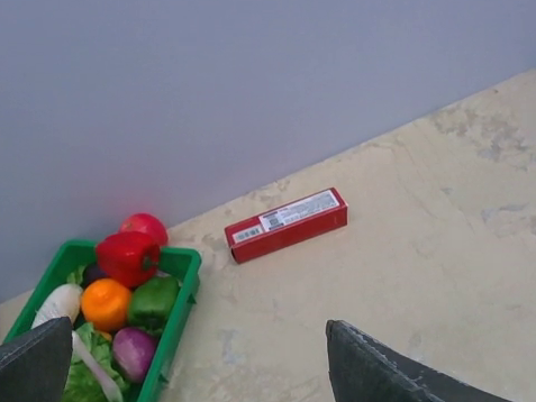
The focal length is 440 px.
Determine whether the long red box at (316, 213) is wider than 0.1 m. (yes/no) No
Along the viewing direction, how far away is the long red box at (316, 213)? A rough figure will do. 0.66 m
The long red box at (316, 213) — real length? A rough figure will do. 0.19 m
